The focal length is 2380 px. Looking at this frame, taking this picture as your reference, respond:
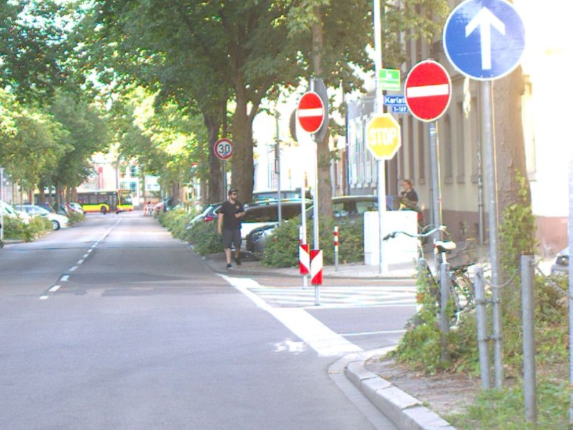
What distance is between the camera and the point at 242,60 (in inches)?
2531

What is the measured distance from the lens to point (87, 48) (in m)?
77.6

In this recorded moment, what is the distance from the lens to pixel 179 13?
59268 mm

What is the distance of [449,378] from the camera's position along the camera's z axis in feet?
61.5

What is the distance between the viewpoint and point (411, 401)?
17.4 meters

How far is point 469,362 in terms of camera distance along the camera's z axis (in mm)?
19187
